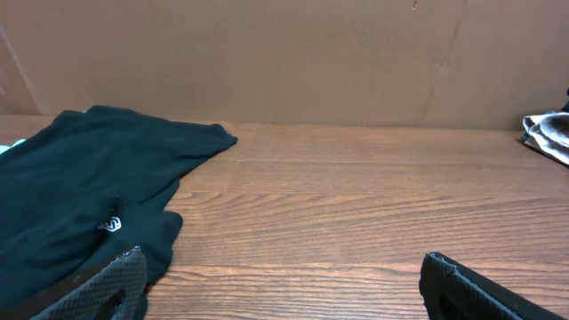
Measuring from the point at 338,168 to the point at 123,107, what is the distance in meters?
0.441

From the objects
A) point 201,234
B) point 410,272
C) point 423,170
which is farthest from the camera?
point 423,170

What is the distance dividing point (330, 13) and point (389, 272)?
1.401 ft

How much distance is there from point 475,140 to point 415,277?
1.463ft

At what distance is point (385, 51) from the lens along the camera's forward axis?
1.805ft

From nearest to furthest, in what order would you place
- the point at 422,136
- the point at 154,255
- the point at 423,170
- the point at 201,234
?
1. the point at 154,255
2. the point at 201,234
3. the point at 423,170
4. the point at 422,136

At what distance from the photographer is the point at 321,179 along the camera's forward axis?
1.454 feet

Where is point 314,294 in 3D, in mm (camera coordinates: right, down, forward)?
(27, 126, 271)

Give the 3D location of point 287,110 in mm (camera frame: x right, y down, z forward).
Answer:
(4, -105, 604)

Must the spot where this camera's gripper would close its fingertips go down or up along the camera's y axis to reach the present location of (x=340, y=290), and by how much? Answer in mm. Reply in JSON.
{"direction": "down", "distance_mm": 91}

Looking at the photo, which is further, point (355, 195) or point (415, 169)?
point (415, 169)

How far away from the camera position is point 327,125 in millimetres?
622

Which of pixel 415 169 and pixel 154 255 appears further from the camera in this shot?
pixel 415 169

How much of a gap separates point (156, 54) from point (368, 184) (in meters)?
0.434

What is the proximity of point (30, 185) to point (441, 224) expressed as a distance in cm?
51.4

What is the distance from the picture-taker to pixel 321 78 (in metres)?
0.570

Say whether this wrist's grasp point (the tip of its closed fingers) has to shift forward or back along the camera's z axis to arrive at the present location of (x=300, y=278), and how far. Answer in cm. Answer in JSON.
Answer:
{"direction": "forward", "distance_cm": 19.0}

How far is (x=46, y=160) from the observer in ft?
1.304

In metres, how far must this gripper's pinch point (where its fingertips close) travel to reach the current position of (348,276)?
0.223

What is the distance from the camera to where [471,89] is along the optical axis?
61.3 centimetres

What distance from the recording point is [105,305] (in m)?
0.077

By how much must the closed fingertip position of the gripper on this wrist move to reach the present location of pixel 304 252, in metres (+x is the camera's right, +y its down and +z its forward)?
(0.022, 0.066, 0.220)

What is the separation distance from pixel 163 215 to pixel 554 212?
20.70 inches

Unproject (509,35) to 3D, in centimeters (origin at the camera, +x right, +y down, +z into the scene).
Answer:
(43.7, -24.5, 55.6)

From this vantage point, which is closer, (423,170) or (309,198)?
(309,198)

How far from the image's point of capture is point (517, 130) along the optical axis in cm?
67.6

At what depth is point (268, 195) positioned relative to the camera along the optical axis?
399 millimetres
